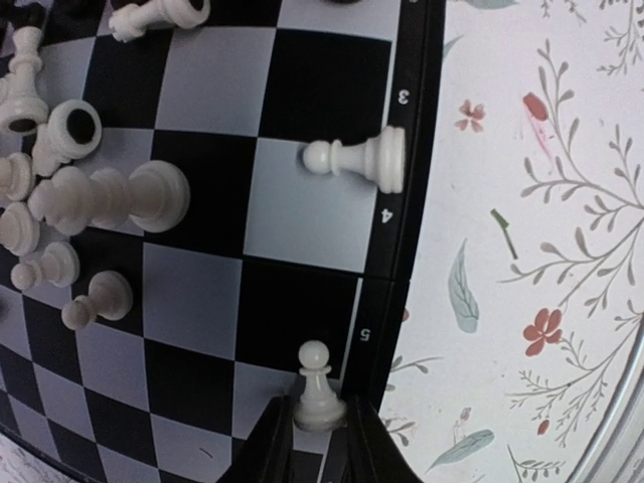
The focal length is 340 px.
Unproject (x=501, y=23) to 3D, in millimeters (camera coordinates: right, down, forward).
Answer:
(62, -73, 90)

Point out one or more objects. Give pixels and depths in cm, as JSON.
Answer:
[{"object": "white pawn", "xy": [317, 382], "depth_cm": 8.6}, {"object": "floral bench", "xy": [533, 252], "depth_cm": 10.1}, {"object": "board", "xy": [322, 81], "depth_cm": 8.3}]

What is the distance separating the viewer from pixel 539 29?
89 mm

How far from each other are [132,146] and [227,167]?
0.032 m

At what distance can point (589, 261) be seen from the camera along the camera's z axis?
9.9 centimetres

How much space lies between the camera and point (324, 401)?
3.30 inches

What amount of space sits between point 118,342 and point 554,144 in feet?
0.532

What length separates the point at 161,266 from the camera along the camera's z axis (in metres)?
0.093

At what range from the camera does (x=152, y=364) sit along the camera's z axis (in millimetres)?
99

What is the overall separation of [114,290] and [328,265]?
6.4cm

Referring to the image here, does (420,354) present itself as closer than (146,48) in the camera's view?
No

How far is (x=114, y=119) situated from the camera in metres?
0.088

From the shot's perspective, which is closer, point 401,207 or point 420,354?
point 401,207

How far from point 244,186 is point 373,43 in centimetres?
5.2

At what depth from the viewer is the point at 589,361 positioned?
104 mm

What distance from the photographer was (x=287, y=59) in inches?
3.26

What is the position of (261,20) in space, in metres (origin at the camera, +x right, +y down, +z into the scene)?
(-0.016, -0.060, 0.081)
